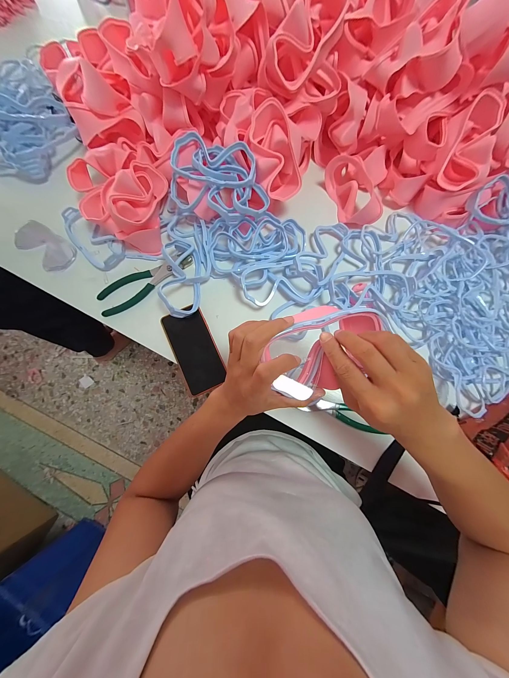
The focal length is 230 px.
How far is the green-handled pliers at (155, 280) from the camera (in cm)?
46.0
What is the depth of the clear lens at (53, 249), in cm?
48.5
